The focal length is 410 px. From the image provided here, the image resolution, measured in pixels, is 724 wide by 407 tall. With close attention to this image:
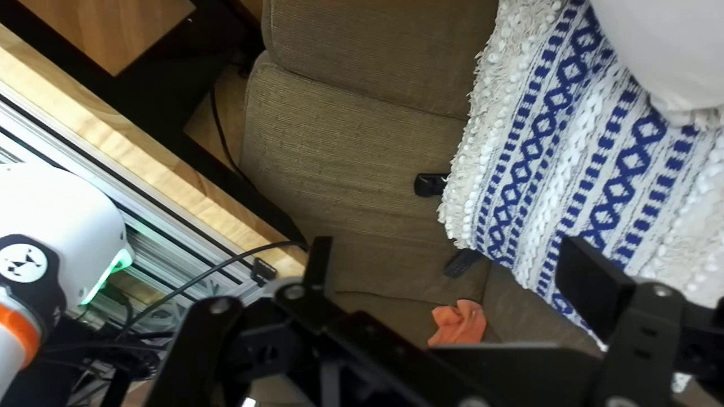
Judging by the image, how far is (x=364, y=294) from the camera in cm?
109.9

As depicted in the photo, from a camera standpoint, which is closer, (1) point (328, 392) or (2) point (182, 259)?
(1) point (328, 392)

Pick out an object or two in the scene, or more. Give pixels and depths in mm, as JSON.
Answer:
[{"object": "cream pillow", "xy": [667, 46], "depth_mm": 490}]

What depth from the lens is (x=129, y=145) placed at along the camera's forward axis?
46.2 cm

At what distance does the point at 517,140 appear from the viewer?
2.159 feet

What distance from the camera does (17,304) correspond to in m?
0.356

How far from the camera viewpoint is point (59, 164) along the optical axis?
43.8 centimetres

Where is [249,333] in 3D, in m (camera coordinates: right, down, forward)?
(-0.030, 0.034, 0.109)

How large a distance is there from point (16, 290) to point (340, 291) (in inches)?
30.59

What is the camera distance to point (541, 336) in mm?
888

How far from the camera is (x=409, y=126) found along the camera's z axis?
0.775 m

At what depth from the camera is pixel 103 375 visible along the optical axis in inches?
22.95

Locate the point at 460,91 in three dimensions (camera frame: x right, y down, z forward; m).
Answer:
(0.168, -0.201, 0.736)

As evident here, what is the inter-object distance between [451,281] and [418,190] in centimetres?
35.3

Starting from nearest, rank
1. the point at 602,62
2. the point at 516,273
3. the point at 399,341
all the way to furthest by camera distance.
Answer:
1. the point at 399,341
2. the point at 602,62
3. the point at 516,273

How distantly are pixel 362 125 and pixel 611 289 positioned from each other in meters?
0.665

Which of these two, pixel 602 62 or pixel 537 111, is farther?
pixel 537 111

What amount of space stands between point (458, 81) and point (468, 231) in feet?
0.914
